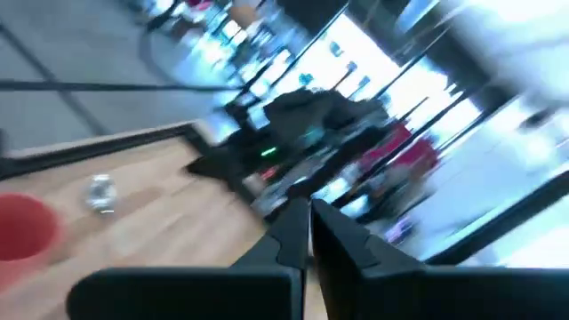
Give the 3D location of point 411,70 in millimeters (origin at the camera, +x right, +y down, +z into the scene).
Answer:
(1583, -1171, 3641)

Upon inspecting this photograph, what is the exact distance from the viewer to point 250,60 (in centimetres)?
400.7

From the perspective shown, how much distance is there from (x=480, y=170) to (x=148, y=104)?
371.5 centimetres

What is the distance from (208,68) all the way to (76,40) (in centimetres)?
211.2

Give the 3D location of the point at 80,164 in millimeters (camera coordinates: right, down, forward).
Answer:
(-355, 2, 491)

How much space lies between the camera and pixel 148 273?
0.115ft

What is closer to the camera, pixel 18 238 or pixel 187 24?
pixel 18 238

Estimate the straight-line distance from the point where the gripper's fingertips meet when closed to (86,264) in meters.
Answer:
0.42

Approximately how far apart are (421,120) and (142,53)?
3.33 m

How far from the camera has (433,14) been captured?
352.7cm

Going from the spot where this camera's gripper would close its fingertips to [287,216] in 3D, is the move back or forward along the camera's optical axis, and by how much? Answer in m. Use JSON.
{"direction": "back", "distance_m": 0.023}

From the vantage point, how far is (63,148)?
1.554 feet

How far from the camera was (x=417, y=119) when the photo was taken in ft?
11.94

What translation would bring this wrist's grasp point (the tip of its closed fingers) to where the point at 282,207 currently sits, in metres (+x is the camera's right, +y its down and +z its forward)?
(-0.023, 0.107, 0.705)

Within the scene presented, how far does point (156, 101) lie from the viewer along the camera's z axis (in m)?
2.54

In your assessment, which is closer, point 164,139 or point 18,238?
point 18,238

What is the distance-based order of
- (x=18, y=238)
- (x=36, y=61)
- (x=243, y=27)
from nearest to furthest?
(x=18, y=238) < (x=36, y=61) < (x=243, y=27)

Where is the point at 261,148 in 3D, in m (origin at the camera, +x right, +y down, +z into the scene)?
(-0.034, -0.019, 0.399)

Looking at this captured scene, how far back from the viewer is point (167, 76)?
9.980ft

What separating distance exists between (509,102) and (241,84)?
3.40 m

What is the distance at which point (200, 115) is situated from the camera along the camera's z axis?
3.00 metres

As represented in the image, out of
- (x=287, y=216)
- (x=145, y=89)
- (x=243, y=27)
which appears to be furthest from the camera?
(x=243, y=27)

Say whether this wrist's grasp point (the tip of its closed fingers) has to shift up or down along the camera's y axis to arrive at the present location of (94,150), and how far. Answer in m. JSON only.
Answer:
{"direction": "up", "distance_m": 0.041}

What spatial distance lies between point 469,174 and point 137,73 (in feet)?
12.57

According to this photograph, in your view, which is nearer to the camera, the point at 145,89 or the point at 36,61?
the point at 36,61

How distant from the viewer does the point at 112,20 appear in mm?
2959

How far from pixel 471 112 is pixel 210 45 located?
3.54m
